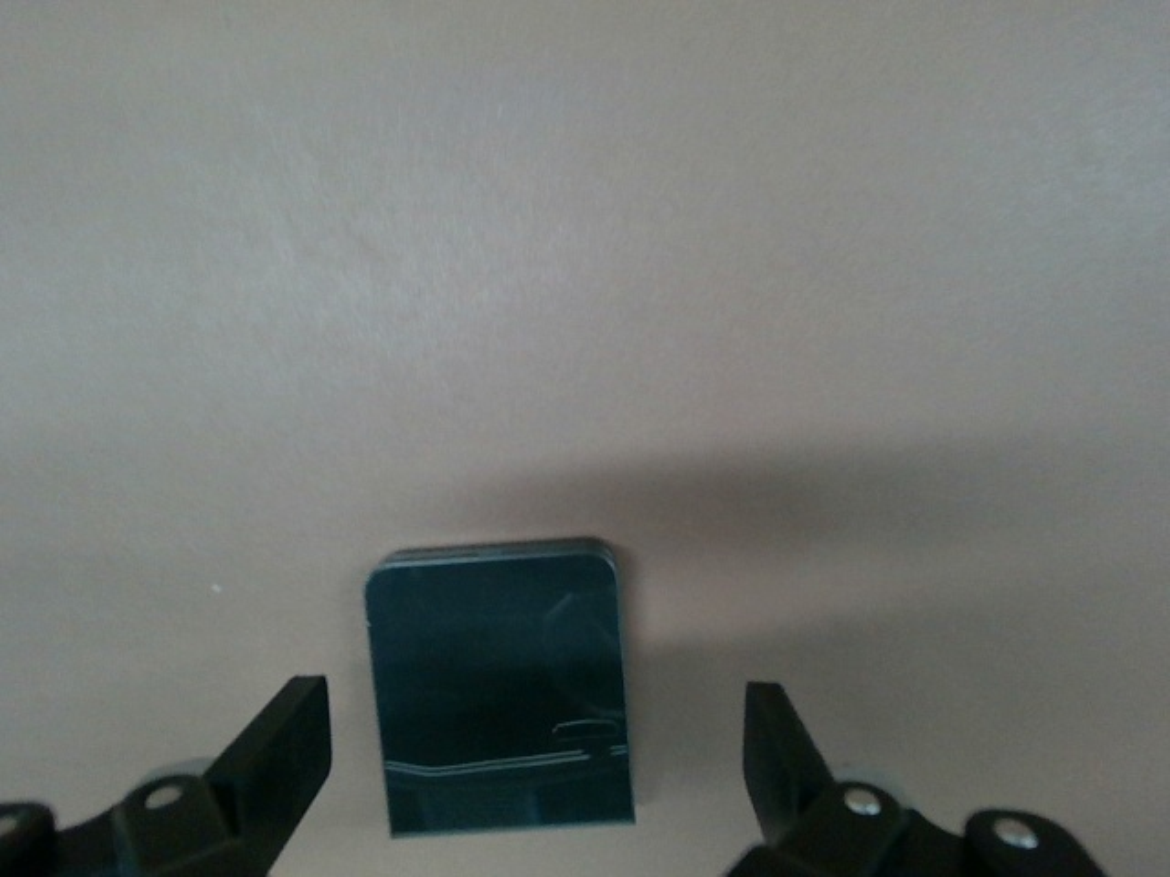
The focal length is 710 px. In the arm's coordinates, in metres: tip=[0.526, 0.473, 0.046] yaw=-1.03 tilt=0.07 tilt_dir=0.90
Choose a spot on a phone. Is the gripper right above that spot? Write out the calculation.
Phone: pixel (494, 638)
Where the gripper would land: (553, 645)
Gap right in the picture: about -0.016 m
Gap up in the picture: about 0.003 m
Picture right, in the arm's axes = (cos(yaw), sin(yaw)) = (cos(-1.03), sin(-1.03)) = (0.515, -0.857)
Picture up, in the arm's axes = (-sin(yaw), cos(yaw)) = (0.857, 0.515)
Move = gap right * picture right + gap up * picture up = -0.016 * (0.515, -0.857) + 0.003 * (0.857, 0.515) = (-0.006, 0.015) m
New position = tip + move = (0.526, 0.473) + (-0.006, 0.015) = (0.520, 0.488) m
Distance to move = sqrt((-0.006)^2 + 0.015^2) = 0.016 m
Lined up (within 0.02 m)? 0.016 < 0.02, so yes
